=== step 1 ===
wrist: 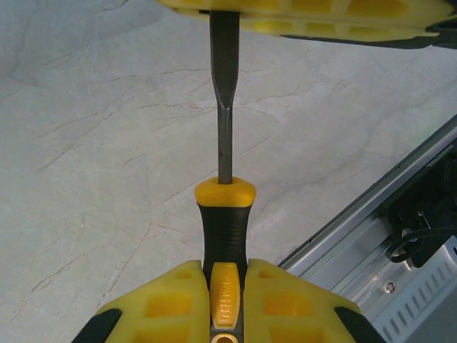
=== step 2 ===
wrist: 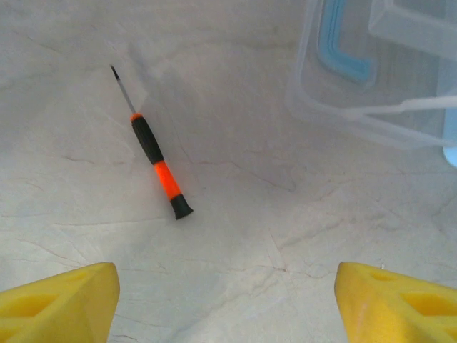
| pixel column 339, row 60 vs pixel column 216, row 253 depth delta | 4 centimeters. |
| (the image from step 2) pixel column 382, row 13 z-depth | 14 centimeters. |
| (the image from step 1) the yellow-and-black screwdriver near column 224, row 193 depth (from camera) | 8 centimeters. |
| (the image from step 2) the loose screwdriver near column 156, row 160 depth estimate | 23 centimeters. |
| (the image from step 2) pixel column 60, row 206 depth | 22 centimeters. |
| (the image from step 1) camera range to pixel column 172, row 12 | 22 centimeters. |
